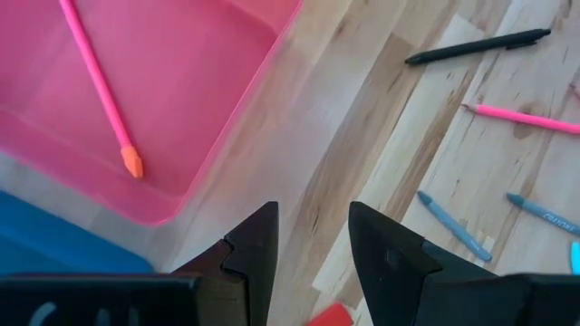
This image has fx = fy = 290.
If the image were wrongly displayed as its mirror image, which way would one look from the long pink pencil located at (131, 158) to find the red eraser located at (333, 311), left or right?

left

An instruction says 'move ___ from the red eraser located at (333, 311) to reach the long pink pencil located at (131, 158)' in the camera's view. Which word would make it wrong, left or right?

right

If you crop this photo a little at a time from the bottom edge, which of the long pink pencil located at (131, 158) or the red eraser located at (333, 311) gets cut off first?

the red eraser

